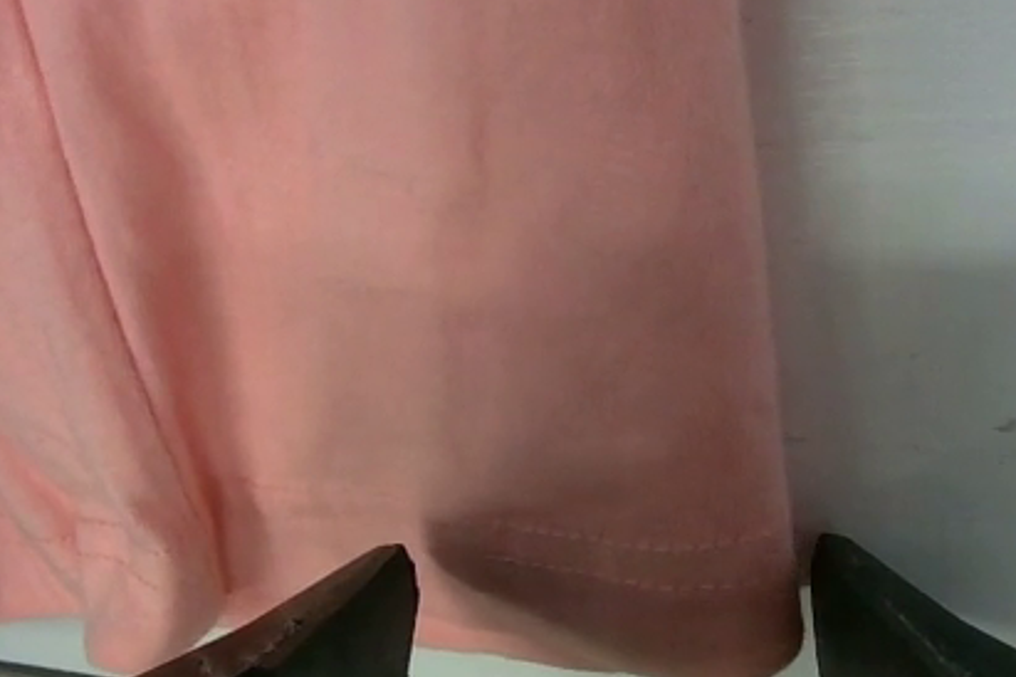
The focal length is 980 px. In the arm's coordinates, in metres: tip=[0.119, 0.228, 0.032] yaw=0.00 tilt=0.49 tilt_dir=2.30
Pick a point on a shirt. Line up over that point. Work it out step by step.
Shirt: pixel (347, 213)
Spot straight below the gripper: (613, 568)
Offset right in the image ≈ -0.038 m
Offset up in the image ≈ 0.052 m
Image right, in the arm's axes = (cos(yaw), sin(yaw)) = (cos(0.00), sin(0.00)) = (1.000, 0.000)
Image up, in the arm's axes = (-sin(yaw), cos(yaw)) = (0.000, 1.000)
Move = offset right × image right + offset up × image up = -0.038 × (1.000, 0.000) + 0.052 × (0.000, 1.000) = (-0.038, 0.052) m
New position = tip + move = (0.119, 0.228) + (-0.038, 0.052) = (0.081, 0.280) m
Length of the move = √((-0.038)² + 0.052²) = 0.064 m
Lined up before moving (within 0.02 m)? 0.064 ≥ 0.02, so no
